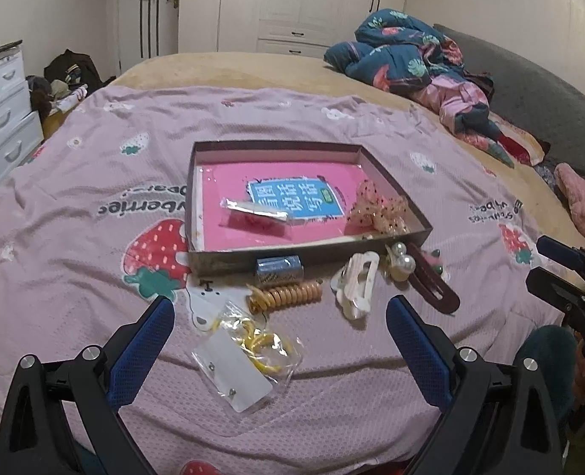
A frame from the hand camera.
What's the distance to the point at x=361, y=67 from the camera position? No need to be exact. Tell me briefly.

The point at x=361, y=67 lies at roughly 43 in from the camera.

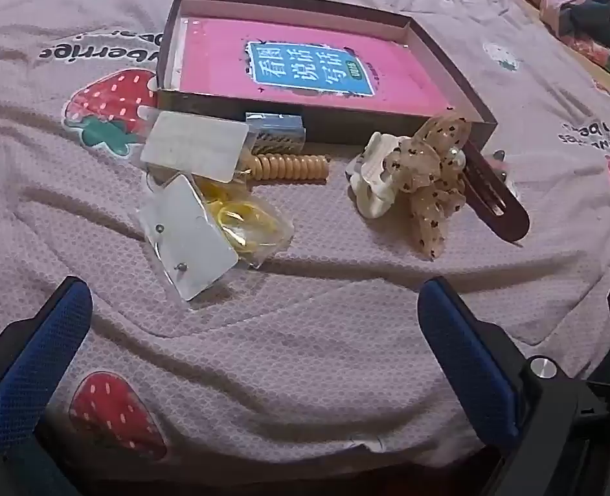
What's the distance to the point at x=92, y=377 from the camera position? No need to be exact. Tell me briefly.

The point at x=92, y=377 lies at roughly 7 in from the camera.

